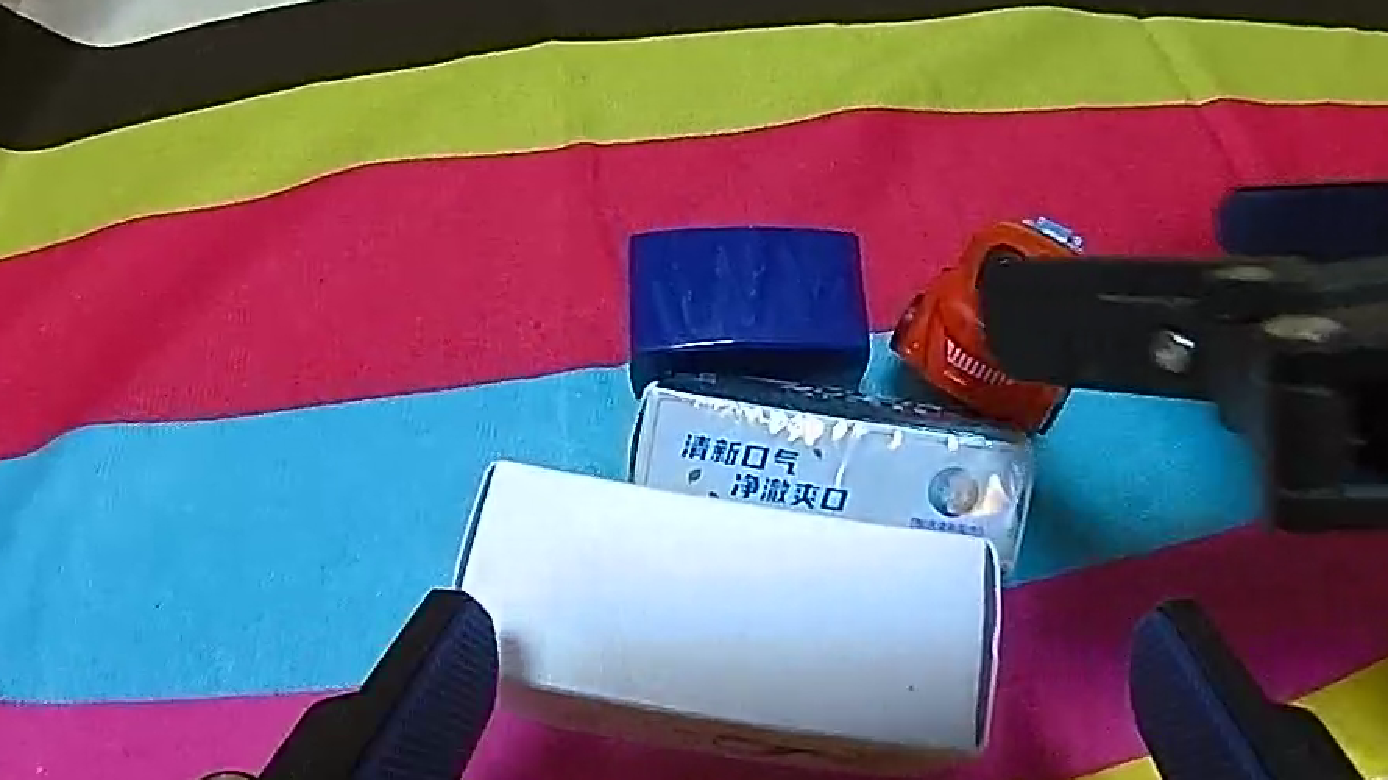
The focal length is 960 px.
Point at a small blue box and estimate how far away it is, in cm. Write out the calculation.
Location: (716, 300)
Opposite edges: (631, 310), (864, 304)
Apparent size = √((864 − 631)² + (310 − 304)²) = 233 px
True size ≈ 4.7 cm
Distance = focal length × true size / apparent size = 960 × 4.7 / 233 = 19.4 cm
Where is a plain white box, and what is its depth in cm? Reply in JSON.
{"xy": [647, 616], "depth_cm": 13.8}
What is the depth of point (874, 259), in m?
0.230
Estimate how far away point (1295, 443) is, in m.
0.085
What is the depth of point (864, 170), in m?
0.245
